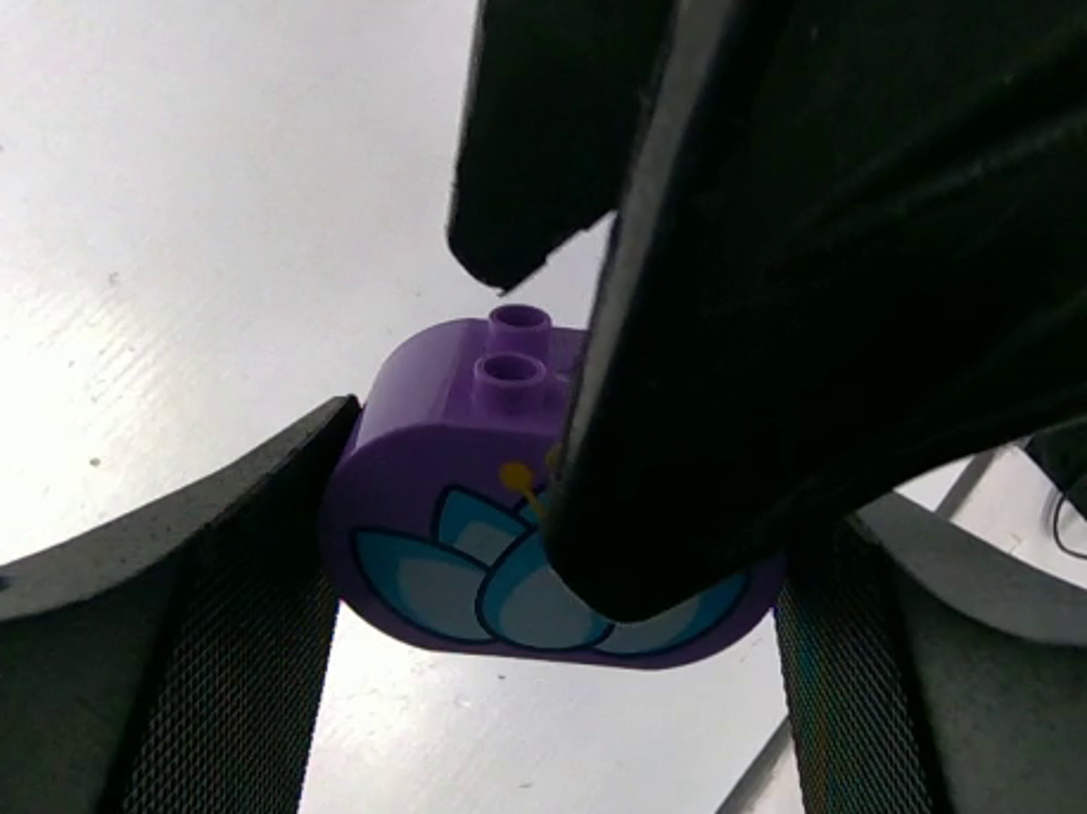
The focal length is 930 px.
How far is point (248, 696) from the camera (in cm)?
9.8
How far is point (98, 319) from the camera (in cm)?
31.8
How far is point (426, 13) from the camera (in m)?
0.358
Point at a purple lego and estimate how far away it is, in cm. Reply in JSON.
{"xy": [435, 506], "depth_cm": 11.7}
